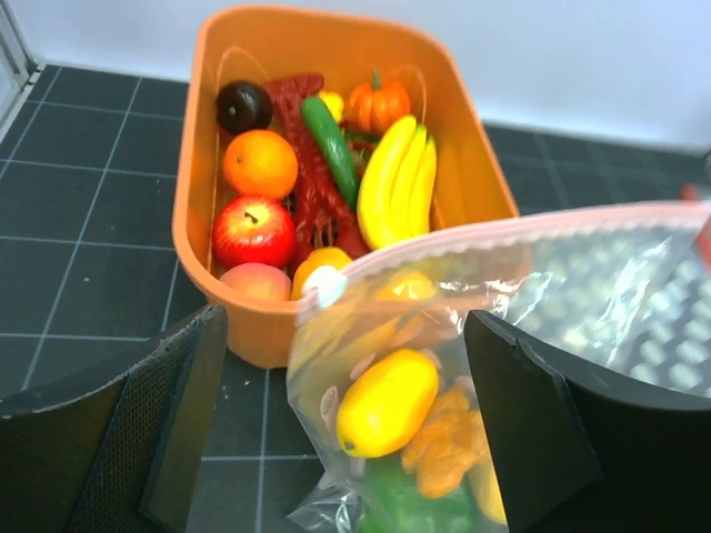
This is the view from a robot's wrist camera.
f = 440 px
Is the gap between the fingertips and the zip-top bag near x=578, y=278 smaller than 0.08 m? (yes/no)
no
